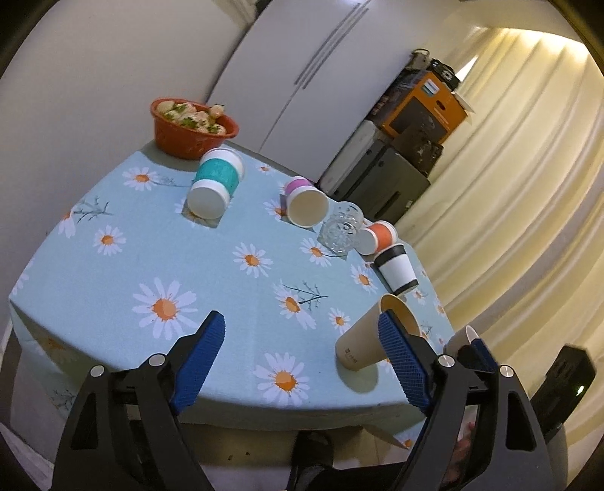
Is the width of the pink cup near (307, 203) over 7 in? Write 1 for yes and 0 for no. 0
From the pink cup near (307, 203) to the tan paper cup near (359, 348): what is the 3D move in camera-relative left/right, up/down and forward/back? right 2.2 in, down 7.5 in, back 6.3 in
